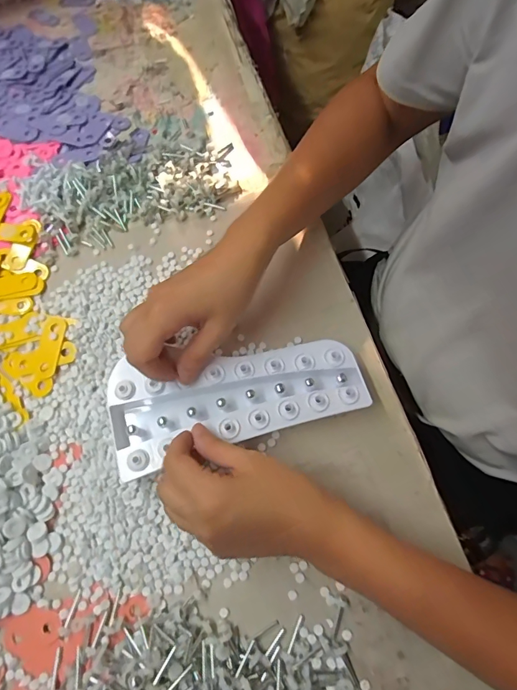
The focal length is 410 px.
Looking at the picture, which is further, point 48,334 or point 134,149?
point 134,149

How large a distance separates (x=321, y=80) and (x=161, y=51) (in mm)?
716

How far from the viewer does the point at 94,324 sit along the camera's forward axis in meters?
0.423

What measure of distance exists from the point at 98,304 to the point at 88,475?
0.176 meters

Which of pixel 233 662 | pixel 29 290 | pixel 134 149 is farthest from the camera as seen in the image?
pixel 134 149

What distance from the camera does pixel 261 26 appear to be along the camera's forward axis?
102.8 centimetres

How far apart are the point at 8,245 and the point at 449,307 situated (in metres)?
0.466

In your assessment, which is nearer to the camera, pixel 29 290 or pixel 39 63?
pixel 29 290

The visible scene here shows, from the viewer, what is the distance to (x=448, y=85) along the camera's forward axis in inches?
12.99

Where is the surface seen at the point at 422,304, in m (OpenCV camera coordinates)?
(0.153, -0.038, 0.378)

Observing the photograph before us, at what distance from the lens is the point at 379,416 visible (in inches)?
15.22

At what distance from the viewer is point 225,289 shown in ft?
1.097

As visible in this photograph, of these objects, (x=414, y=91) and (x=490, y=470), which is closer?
(x=414, y=91)

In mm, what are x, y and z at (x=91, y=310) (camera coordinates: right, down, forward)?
(-178, -37, 431)

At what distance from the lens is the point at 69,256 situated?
18.07 inches

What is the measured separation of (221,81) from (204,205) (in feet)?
0.710

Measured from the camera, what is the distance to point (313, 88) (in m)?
1.161

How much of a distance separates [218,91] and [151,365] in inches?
16.66

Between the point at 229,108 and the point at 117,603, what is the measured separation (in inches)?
22.35

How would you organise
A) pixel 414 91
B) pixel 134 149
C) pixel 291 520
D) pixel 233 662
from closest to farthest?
pixel 291 520 → pixel 233 662 → pixel 414 91 → pixel 134 149

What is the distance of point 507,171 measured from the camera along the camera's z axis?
0.875 feet

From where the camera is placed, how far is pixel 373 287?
526 mm

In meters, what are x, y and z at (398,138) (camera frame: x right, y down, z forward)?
(0.154, -0.227, 0.448)
